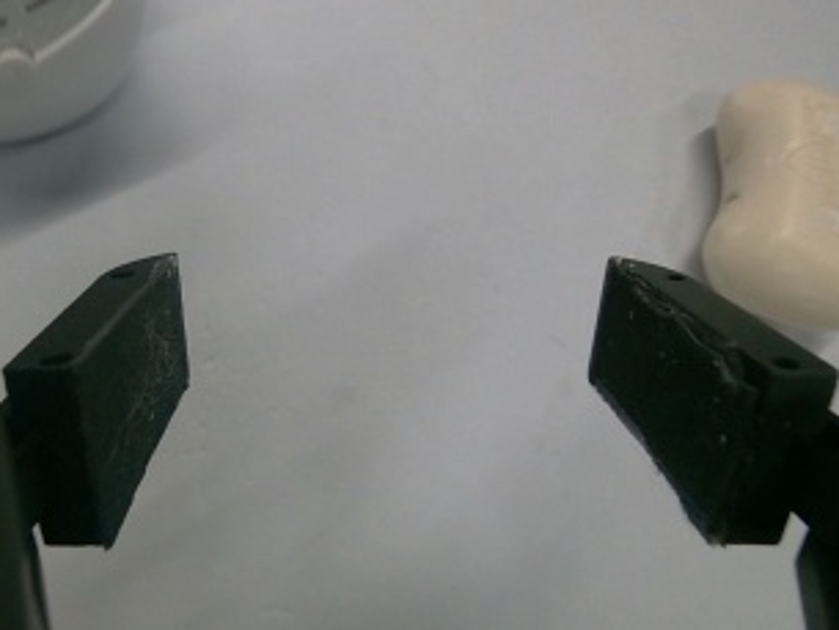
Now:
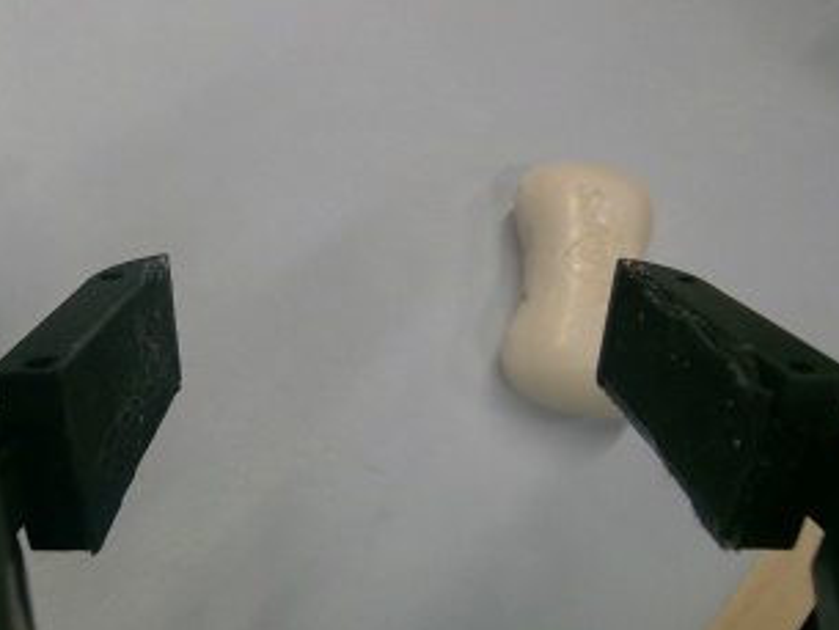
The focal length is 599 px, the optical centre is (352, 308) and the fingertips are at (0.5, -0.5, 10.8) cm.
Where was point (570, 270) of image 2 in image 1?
[794, 172]
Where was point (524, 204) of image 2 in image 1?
[733, 116]
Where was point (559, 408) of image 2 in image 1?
[766, 307]
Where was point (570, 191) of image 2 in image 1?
[792, 102]
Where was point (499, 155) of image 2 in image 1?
[691, 80]
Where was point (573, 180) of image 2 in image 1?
[796, 91]
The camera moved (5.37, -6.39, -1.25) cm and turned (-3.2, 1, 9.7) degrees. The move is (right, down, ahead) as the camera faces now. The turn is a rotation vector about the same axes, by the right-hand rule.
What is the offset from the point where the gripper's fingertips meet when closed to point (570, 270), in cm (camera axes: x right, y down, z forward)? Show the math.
In image 1: (794, 172)
Lens distortion: small
Corrected for the turn = (794, 172) rotated by (3.2, -1, -9.7) degrees = (754, 66)
Disparity in y = 66 - 270 = -204 px
Pixels from centre = 66 - 308 = -242 px
Depth = (focal length * move down - pixels from centre * move ahead) / disparity = (599 * (-6.39) - (-242) * (-1.25)) / (-204) = (-3827.61 - 302.5) / (-204) = -4130.11 / (-204) = 20.2 cm
Right of the camera = (x - centre x) * depth / focal length = (570 - 352) * 20.2 / 599 = 7.4 cm
Down from the camera = (y - centre y) * depth / focal length = (270 - 308) * 20.2 / 599 = -1.3 cm
Offset = (right, down, depth) - fingertips = (7.4, -1.3, 20.2) - (0.5, -0.5, 10.8) = (6.9, -0.8, 9.4) cm
Between the fingers? no
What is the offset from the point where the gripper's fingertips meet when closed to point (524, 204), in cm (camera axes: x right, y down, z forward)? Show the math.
In image 1: (733, 116)
Lens distortion: small
Corrected for the turn = (733, 116) rotated by (3.2, -1, -9.7) degrees = (686, 19)
Disparity in y = 19 - 204 = -185 px
Pixels from centre = 19 - 308 = -289 px
Depth = (focal length * move down - pixels from centre * move ahead) / disparity = (599 * (-6.39) - (-289) * (-1.25)) / (-185) = (-3827.61 - 361.25) / (-185) = -4188.86 / (-185) = 22.6 cm
Right of the camera = (x - centre x) * depth / focal length = (524 - 352) * 22.6 / 599 = 6.5 cm
Down from the camera = (y - centre y) * depth / focal length = (204 - 308) * 22.6 / 599 = -3.9 cm
Offset = (right, down, depth) - fingertips = (6.5, -3.9, 22.6) - (0.5, -0.5, 10.8) = (6.0, -3.4, 11.8) cm
Between the fingers? no
